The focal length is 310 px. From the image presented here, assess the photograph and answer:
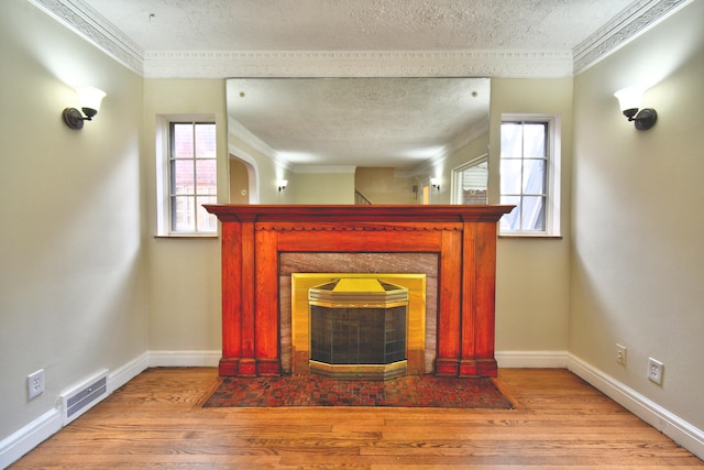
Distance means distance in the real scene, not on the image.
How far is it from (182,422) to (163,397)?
368 mm

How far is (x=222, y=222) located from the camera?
235 centimetres

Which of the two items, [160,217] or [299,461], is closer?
[299,461]

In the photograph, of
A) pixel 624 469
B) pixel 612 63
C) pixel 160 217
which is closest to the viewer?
pixel 624 469

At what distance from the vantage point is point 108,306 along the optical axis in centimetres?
215

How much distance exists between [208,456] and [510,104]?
3084 mm

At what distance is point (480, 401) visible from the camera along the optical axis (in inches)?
80.8

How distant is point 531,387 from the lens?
2234 mm

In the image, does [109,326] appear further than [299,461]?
Yes

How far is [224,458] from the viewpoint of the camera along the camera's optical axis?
1566 millimetres

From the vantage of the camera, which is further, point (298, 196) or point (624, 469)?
point (298, 196)

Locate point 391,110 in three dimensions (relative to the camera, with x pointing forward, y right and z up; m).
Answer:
(2.42, 0.31, 0.97)

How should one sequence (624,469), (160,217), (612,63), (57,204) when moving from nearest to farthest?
1. (624,469)
2. (57,204)
3. (612,63)
4. (160,217)

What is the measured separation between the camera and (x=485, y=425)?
1.82 m

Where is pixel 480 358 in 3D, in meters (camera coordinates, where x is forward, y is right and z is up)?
(2.38, 0.99, -0.95)

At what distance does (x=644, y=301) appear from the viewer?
1887mm

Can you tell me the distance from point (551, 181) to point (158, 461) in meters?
3.19

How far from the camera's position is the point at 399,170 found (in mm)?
2473

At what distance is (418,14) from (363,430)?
2.56 metres

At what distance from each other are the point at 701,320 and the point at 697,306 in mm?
71

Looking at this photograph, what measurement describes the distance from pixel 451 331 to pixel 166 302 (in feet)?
7.58

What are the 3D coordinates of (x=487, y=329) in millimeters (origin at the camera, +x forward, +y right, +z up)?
(2381, 1046, -728)

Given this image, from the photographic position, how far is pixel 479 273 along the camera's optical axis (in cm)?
237
